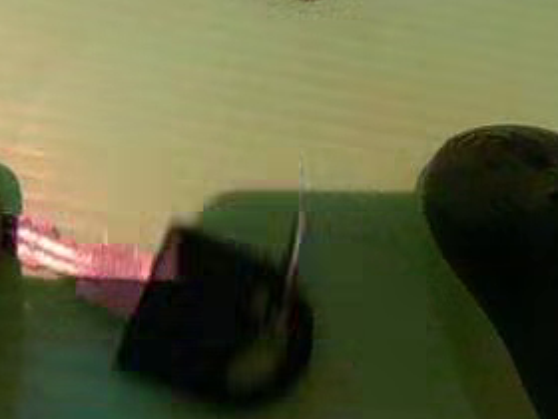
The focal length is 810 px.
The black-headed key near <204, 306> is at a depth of 106mm.
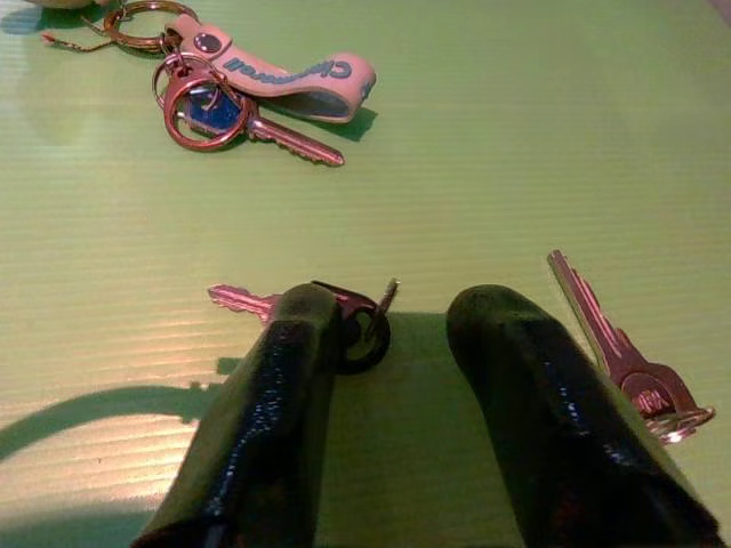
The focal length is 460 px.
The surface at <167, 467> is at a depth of 95mm.
